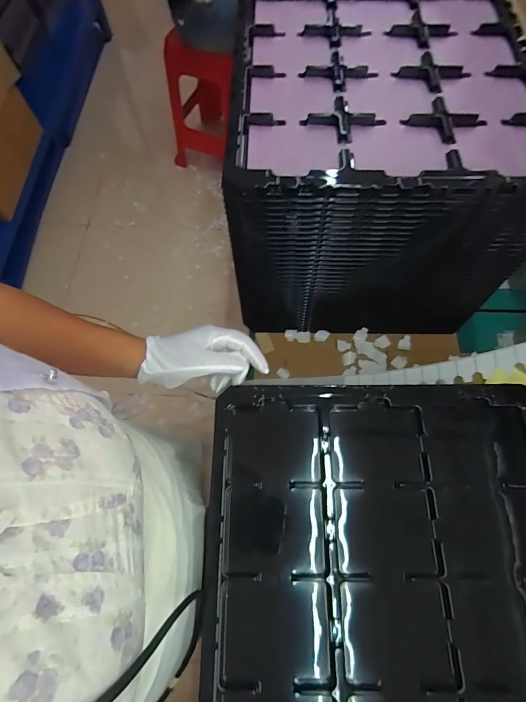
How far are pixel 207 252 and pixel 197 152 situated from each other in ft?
1.94

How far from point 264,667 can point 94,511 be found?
22.3 centimetres

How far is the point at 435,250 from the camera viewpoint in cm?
47.4

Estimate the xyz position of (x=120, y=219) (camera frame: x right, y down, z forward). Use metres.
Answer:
(-0.701, -0.635, 1.793)

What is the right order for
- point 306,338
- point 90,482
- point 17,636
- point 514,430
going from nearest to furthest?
1. point 17,636
2. point 90,482
3. point 514,430
4. point 306,338

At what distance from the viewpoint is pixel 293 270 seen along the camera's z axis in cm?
45.4

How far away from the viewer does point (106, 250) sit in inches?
69.73

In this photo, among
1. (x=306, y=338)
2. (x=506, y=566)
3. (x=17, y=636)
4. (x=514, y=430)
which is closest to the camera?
(x=17, y=636)

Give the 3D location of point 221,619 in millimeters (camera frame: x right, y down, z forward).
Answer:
(-36, 237, 298)

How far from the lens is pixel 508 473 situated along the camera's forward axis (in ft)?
1.15

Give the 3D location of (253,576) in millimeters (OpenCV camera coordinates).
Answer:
(-8, 210, 316)

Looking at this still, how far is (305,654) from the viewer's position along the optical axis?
0.29m

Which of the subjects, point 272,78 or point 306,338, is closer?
point 272,78

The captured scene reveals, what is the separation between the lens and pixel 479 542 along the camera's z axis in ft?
1.08

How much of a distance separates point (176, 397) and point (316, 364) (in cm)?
88.3

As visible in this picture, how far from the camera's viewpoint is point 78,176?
211.5 cm

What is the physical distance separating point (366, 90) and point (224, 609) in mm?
575

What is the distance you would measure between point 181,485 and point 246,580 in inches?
4.32

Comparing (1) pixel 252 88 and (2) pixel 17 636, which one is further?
(1) pixel 252 88

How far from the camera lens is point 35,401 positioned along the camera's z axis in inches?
8.62

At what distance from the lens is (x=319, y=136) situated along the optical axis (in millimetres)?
397

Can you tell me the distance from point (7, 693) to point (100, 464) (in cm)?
11.0

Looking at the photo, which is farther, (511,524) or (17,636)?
(511,524)
